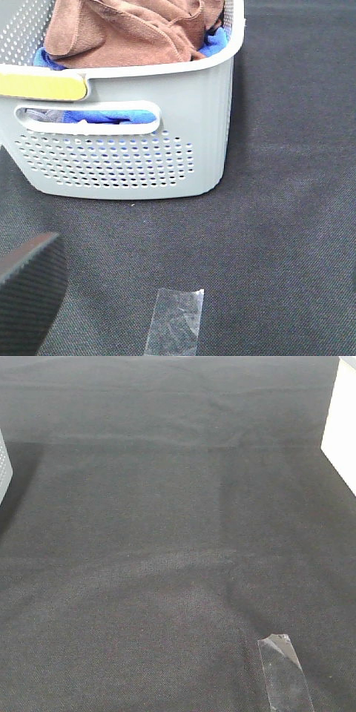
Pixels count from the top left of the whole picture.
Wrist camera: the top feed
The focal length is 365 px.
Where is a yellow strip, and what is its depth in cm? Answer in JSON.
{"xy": [30, 83], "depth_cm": 27.9}
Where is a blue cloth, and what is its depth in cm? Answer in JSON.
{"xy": [216, 41], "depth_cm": 54.9}
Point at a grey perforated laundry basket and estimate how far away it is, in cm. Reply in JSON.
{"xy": [124, 155], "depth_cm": 35.6}
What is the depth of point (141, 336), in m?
0.334
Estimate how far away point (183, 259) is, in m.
0.381
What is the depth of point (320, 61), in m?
0.592
